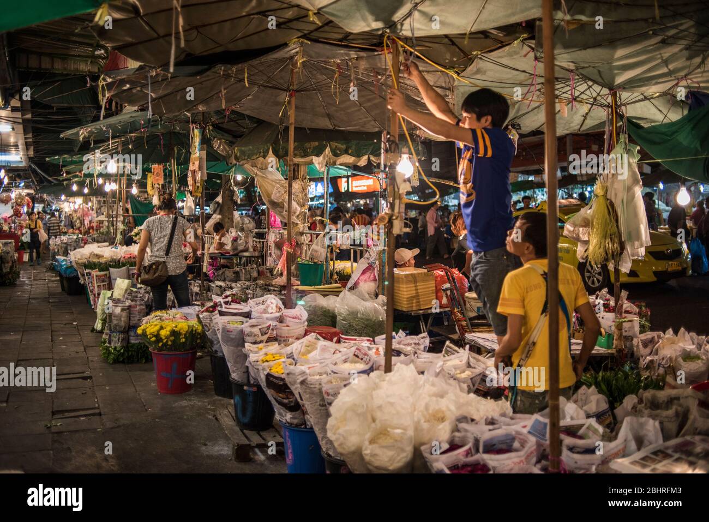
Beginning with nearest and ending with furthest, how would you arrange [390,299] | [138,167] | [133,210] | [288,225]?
[390,299] → [288,225] → [138,167] → [133,210]

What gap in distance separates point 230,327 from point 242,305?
2.53 ft

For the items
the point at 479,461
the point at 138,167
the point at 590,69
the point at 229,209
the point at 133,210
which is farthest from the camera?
the point at 133,210

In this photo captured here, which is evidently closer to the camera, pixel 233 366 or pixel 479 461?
pixel 479 461

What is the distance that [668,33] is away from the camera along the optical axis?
4.28m

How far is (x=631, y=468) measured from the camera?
255 cm

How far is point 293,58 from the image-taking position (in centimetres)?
592

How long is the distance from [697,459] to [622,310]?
3.11 metres

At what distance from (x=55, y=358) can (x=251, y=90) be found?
4.76 meters

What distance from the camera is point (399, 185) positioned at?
371cm

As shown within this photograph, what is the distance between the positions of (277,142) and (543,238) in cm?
663

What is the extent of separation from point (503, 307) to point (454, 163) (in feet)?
73.5

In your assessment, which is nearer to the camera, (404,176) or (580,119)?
(404,176)

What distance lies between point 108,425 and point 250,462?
1.71 meters

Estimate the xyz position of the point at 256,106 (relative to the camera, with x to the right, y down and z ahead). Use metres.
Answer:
(-1.48, -2.32, 8.28)

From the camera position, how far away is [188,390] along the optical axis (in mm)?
6406

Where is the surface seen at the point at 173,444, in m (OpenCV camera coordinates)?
(-1.60, 1.62, 4.88)

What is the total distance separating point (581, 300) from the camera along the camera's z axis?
10.9 feet

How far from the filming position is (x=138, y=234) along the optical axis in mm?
14180

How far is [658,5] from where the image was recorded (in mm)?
3855

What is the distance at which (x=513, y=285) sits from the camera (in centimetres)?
315

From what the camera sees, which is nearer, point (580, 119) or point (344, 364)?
point (344, 364)
